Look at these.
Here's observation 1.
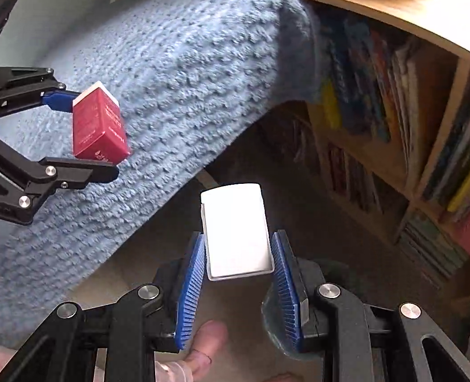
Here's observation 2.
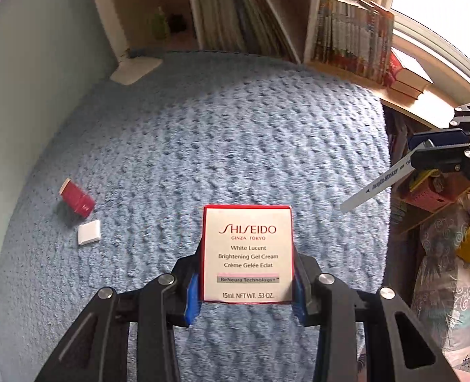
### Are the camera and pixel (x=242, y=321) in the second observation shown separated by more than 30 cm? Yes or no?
no

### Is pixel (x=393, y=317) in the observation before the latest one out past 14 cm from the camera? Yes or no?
no

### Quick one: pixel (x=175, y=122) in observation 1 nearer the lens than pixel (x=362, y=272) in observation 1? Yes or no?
yes

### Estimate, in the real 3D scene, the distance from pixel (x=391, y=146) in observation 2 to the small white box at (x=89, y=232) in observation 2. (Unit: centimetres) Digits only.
75.0

